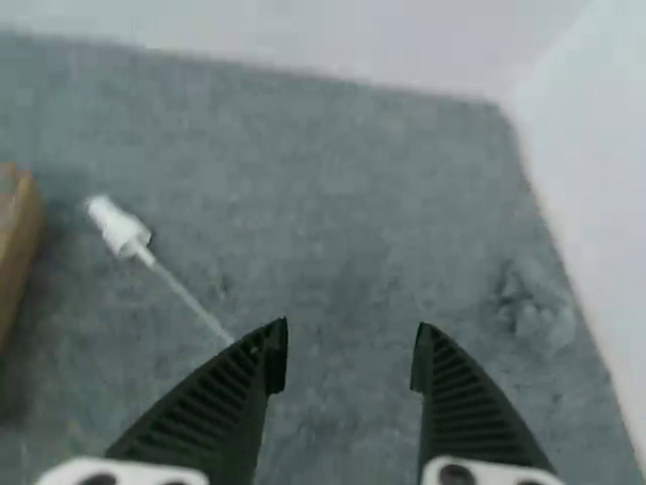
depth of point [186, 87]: 41.1 cm
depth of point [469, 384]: 10.2 cm
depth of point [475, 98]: 53.6 cm
